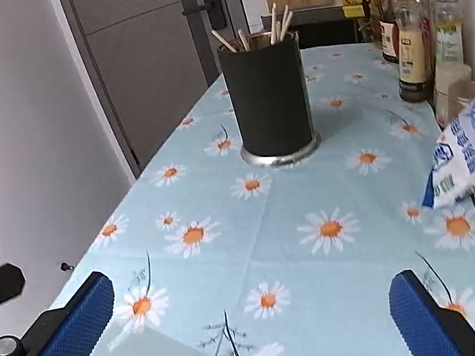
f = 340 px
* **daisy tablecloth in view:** Yes
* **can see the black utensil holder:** Yes
